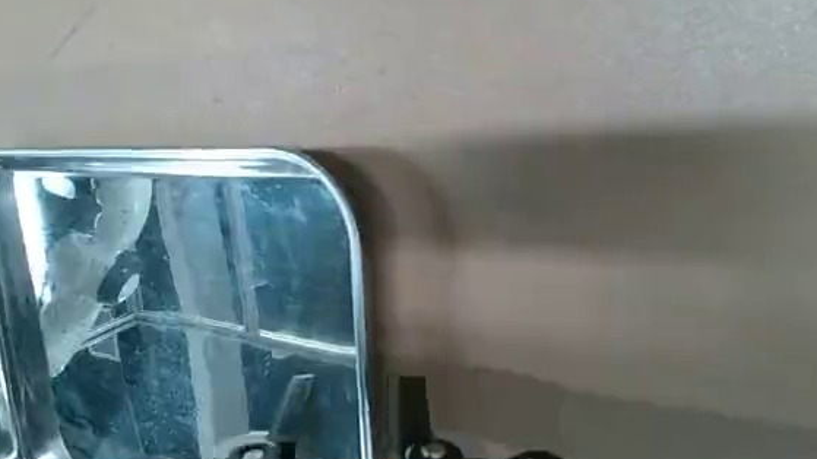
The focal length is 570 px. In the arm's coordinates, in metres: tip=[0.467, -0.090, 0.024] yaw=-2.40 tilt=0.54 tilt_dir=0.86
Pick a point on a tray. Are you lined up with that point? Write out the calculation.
Tray: at (170, 288)
Spot straight below the gripper: (399, 368)
Error right in the image ~ -0.102 m
Error up in the image ~ 0.010 m
Image right, in the arm's axes = (cos(yaw), sin(yaw)) = (cos(-2.40), sin(-2.40)) = (-0.737, -0.675)
Image up, in the arm's axes = (-sin(yaw), cos(yaw)) = (0.675, -0.737)
Move = error right * image right + error up * image up = -0.102 * (-0.737, -0.675) + 0.010 * (0.675, -0.737) = (0.082, 0.061) m
Goal = tip + move = (0.467, -0.090) + (0.082, 0.061) = (0.549, -0.029) m
Distance to move = sqrt(0.082**2 + 0.061**2) = 0.102 m
Lined up (within 0.02 m)? 0.102 >= 0.02, so no
